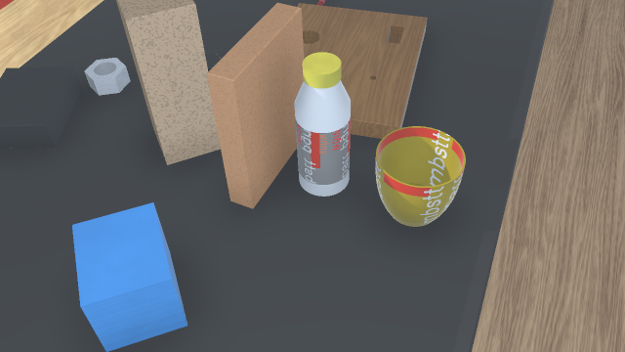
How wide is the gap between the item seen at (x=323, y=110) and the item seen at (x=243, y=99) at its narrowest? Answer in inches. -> 0.7
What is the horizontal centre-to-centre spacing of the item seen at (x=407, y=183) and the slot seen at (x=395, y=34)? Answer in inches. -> 9.7
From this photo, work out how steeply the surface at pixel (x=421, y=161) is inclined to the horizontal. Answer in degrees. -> 77
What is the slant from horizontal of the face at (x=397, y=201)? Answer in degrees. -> 83
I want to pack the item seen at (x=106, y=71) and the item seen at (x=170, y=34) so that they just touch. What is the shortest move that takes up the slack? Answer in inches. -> 3.2
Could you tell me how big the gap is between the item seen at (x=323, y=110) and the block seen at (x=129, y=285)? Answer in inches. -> 5.1
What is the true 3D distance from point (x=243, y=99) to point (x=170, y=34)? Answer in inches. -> 3.5
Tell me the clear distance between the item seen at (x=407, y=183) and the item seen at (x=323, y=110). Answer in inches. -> 1.1
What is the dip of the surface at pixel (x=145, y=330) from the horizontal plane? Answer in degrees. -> 90
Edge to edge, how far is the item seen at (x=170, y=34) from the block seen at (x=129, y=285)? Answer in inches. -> 4.1
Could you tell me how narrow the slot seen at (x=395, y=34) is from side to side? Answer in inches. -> 0.6
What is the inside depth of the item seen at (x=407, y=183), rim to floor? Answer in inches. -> 2.2
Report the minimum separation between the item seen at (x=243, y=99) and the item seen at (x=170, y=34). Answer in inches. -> 1.7
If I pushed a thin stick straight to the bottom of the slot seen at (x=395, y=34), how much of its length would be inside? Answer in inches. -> 0.5
